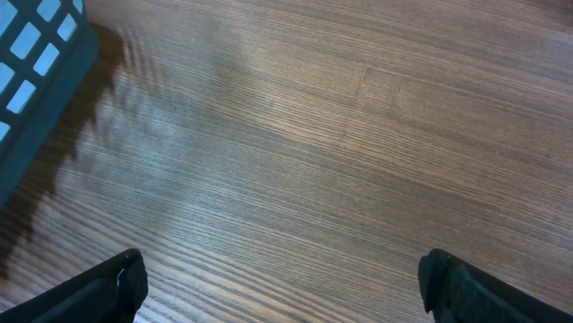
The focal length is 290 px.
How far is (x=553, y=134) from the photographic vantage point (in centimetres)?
28.1

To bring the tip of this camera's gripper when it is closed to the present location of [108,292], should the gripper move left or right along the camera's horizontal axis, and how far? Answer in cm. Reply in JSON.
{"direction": "left", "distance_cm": 4.7}

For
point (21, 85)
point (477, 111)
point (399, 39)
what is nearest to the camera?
point (21, 85)

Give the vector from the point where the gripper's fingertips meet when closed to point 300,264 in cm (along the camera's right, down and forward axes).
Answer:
(1.2, 5.1, 14.8)

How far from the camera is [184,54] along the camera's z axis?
1.001 feet

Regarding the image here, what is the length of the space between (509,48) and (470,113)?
9.8cm

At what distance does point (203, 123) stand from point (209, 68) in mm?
62

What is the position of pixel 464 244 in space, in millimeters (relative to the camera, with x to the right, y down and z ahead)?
(153, 71, 249)

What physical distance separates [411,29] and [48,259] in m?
0.415

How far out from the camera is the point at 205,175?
26.5 cm

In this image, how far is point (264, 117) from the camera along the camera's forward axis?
28.4 cm

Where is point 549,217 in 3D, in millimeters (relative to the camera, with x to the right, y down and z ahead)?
(234, 49, 256)

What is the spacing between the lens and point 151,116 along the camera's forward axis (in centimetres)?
28.3

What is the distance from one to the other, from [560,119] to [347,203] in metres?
0.233

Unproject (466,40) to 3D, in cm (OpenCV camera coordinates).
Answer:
(19.7, -13.3, 31.4)

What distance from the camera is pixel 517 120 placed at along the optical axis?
0.285 meters

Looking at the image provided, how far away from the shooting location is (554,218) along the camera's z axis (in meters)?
0.256

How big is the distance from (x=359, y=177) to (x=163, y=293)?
19.4cm

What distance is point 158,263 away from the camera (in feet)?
0.794

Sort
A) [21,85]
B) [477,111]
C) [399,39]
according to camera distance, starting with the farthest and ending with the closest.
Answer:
[399,39]
[477,111]
[21,85]

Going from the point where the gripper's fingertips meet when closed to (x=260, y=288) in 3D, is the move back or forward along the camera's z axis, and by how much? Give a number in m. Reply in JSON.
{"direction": "forward", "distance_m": 0.142}

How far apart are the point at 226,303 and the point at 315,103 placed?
0.196 m

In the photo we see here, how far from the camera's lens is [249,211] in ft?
0.840

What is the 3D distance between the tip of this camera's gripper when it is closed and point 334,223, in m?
0.165

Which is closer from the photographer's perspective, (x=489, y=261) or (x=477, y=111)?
(x=489, y=261)

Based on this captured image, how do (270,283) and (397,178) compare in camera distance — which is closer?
(270,283)

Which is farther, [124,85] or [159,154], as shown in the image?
[124,85]
